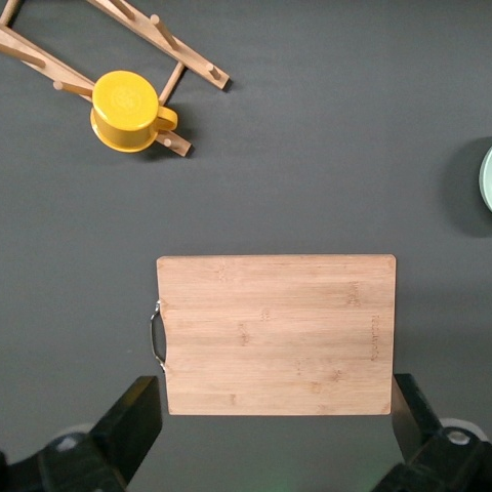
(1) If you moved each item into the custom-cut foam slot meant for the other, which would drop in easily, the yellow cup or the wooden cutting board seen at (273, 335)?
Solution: the yellow cup
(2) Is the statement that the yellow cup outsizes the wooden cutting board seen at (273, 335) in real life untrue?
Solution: yes
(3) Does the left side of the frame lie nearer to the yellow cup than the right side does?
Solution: yes
